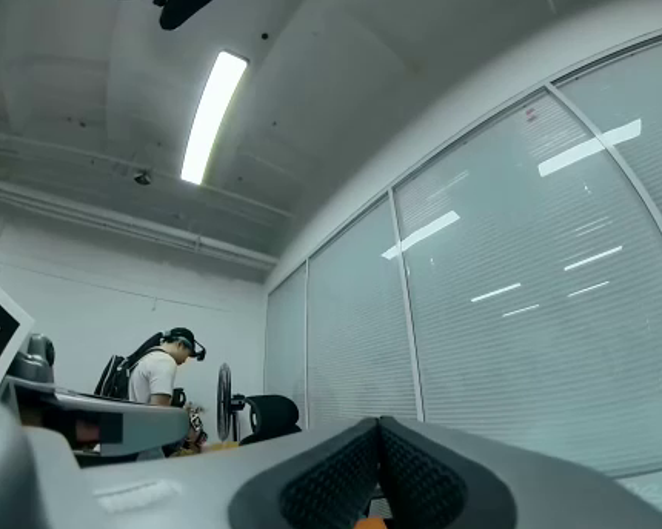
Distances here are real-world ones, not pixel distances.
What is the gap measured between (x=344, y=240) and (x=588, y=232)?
1568 mm

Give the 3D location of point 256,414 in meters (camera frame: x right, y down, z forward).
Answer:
(-0.293, 0.530, 0.743)

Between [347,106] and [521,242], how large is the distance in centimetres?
227.7

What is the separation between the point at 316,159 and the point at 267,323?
7.019 feet

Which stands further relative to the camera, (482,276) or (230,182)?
(230,182)

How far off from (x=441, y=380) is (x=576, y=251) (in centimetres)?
75.1

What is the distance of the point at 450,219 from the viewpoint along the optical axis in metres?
1.071

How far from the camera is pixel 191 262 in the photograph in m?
3.070

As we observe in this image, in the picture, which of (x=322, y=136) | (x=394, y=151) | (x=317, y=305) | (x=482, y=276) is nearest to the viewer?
(x=482, y=276)

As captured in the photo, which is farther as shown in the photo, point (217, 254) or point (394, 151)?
point (217, 254)

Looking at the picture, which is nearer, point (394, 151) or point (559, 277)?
point (559, 277)

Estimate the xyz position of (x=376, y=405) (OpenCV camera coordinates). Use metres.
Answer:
(0.226, 0.763, 1.103)

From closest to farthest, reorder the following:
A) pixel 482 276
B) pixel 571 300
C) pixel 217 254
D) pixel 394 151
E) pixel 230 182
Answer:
pixel 571 300 → pixel 482 276 → pixel 394 151 → pixel 217 254 → pixel 230 182

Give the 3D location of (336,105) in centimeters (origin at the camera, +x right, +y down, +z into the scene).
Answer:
(0.0, -166.8, 227.9)

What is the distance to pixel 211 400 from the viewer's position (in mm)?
2330

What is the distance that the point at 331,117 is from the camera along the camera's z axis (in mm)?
2404

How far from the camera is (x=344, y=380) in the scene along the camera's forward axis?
4.566 feet

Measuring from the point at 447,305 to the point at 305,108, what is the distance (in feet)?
7.993

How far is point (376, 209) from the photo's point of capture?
5.368 feet

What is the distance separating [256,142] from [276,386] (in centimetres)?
274.6

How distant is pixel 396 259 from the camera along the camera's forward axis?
131.9 centimetres

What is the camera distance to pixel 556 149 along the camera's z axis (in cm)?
68.3

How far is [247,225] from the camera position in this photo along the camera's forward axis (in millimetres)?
3458
